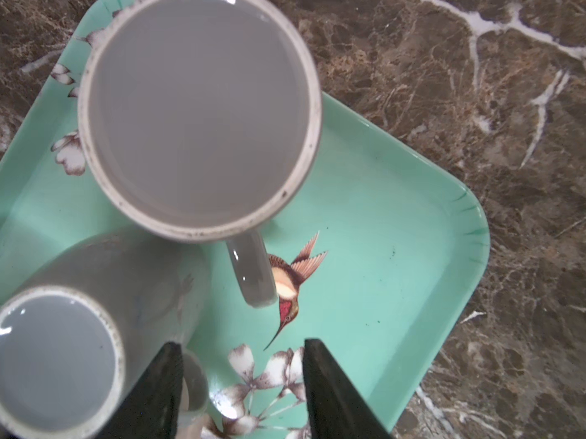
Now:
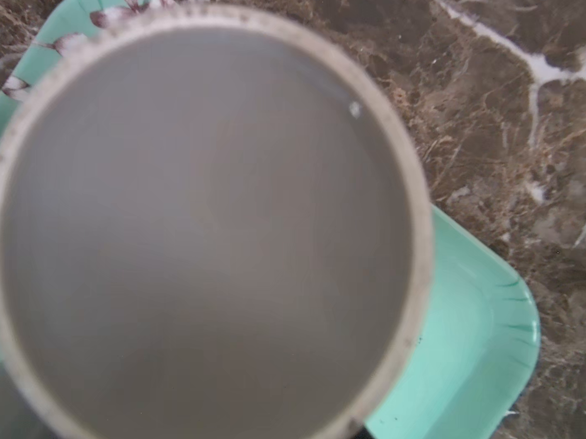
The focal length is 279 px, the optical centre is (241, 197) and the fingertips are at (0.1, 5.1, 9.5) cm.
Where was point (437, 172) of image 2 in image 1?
[397, 115]
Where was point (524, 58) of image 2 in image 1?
[462, 15]
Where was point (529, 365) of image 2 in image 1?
[482, 261]
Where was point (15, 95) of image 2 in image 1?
[59, 78]
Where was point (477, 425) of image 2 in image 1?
[444, 314]
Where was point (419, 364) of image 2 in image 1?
[396, 275]
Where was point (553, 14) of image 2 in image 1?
out of view
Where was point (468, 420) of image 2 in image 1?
[438, 315]
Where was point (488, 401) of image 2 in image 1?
[452, 295]
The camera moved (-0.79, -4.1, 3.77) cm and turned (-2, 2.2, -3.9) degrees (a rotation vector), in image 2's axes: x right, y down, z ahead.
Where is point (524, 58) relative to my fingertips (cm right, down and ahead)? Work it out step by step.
In image 1: (462, 15)
Lens distortion: small
Corrected for the turn = (462, 15) rotated by (2, -2.2, 3.9) degrees = (462, 22)
Shift in x = 462 − 524 = -62 px
Pixels from centre = 462 − 241 = 221 px
Depth = (focal length × move right − pixels from centre × move ahead) / shift = (279 × (-0.79) − 221 × 3.77) / (-62) = (-220.41 − 833.17) / (-62) = -1053.58 / (-62) = 17.0 cm
Right of the camera ≈ 17.3 cm
Down from the camera ≈ -7.9 cm
From the fingertips = (right, down, depth) − fingertips = (17.3, -7.9, 17.0) − (0.1, 5.1, 9.5) = (17.2, -13.0, 7.5) cm
Between the fingers? no
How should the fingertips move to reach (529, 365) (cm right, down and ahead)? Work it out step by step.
In image 1: (482, 261)
Lens distortion: small
Corrected for the turn = (482, 261) rotated by (2, -2.2, 3.9) degrees = (458, 264)
Shift in y = 264 − 365 = -101 px
Pixels from centre = 264 − 197 = 67 px
Depth = (focal length × move down − pixels from centre × move ahead) / shift = (279 × (-4.1) − 67 × 3.77) / (-101) = (-1143.9 − 252.59) / (-101) = -1396.49 / (-101) = 13.8 cm
Right of the camera ≈ 14.3 cm
Down from the camera ≈ 7.8 cm
From the fingertips = (right, down, depth) − fingertips = (14.3, 7.8, 13.8) − (0.1, 5.1, 9.5) = (14.2, 2.7, 4.3) cm
Between the fingers? no
